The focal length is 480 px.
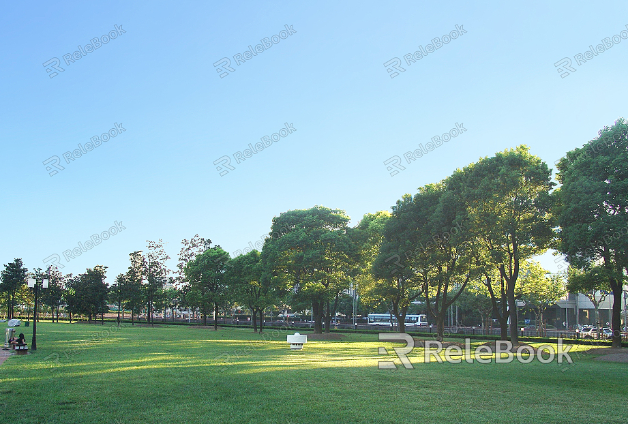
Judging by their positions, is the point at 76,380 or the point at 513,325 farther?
the point at 513,325

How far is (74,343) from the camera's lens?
1193 inches

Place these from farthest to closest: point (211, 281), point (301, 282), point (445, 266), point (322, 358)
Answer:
point (211, 281), point (301, 282), point (445, 266), point (322, 358)

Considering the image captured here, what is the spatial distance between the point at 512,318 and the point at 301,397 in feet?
84.5

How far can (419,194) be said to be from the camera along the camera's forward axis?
39344 mm

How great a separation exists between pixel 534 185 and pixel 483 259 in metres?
6.25

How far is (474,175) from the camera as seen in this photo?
3378 cm

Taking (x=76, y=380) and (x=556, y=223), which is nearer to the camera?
(x=76, y=380)

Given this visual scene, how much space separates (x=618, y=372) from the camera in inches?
747

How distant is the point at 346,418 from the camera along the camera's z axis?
9414mm

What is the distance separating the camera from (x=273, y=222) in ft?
186

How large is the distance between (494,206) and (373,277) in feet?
48.8

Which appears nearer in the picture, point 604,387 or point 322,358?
point 604,387

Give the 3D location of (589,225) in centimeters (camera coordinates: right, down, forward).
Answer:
(1617, 82, 2809)

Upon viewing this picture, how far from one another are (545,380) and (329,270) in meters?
34.6

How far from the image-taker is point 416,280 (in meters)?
40.6

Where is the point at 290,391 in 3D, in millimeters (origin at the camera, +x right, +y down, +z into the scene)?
(-605, 4558, 12141)

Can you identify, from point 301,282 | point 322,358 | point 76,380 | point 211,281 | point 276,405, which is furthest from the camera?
point 211,281

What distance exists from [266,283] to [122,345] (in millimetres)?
24777

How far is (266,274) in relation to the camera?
172 feet

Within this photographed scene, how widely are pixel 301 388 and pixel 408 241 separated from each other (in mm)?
26925

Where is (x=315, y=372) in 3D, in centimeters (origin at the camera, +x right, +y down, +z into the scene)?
(5, 539, 1606)

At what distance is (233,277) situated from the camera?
6234 centimetres
